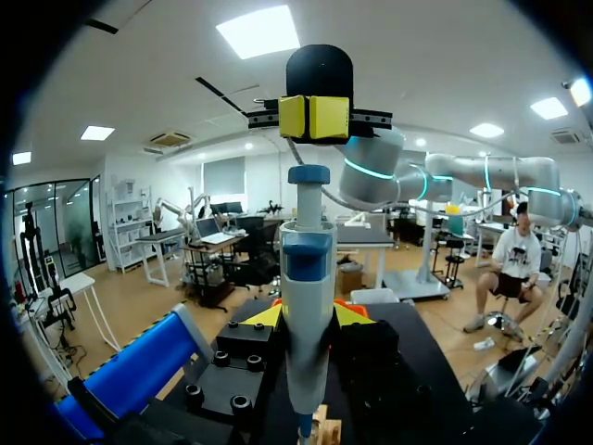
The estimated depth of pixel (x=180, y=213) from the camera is 2.31 metres.
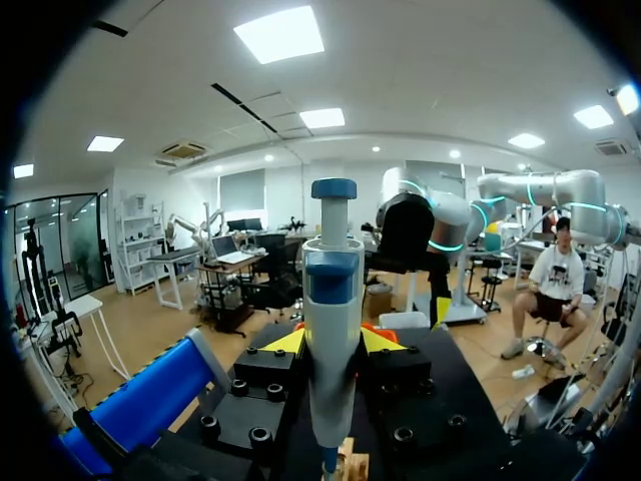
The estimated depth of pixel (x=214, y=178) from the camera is 5.46 metres.
